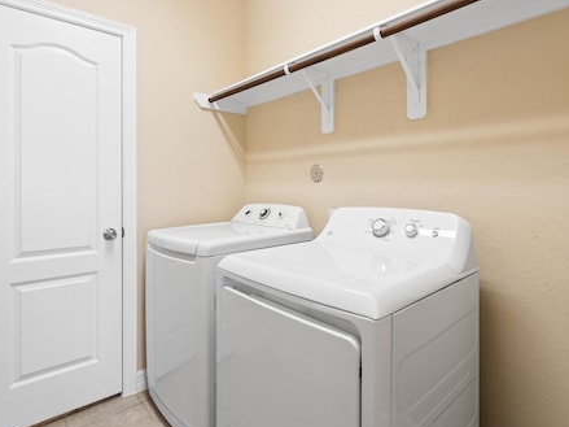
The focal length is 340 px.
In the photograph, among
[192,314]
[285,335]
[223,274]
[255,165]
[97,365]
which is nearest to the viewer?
[285,335]

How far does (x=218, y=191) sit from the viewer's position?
2.33m

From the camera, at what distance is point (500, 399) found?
1.28m

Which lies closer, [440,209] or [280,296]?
[280,296]

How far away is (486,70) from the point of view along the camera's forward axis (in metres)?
1.25

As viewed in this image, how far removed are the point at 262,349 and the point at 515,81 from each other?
4.10 ft

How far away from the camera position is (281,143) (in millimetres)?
2164

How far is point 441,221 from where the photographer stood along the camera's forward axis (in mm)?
1231

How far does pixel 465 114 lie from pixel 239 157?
5.03ft

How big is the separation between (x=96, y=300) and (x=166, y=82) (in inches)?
51.3

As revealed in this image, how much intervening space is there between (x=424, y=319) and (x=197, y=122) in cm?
181

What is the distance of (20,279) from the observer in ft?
5.50

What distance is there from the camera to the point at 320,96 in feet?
6.00

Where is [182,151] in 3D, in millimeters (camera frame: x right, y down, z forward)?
(-641, -397, 2162)

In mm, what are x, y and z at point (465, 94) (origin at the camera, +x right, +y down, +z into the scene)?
(713, -470, 1306)

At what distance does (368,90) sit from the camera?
1.65 metres

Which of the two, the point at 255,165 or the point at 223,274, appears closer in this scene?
the point at 223,274

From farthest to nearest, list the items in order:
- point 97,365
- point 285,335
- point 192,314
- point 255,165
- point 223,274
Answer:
point 255,165, point 97,365, point 192,314, point 223,274, point 285,335

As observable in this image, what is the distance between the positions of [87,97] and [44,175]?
0.46 metres

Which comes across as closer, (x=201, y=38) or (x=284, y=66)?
(x=284, y=66)

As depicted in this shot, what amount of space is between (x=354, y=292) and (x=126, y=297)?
1583 millimetres

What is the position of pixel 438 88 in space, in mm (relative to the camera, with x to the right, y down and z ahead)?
(643, -520, 1386)

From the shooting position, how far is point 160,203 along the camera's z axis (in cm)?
208
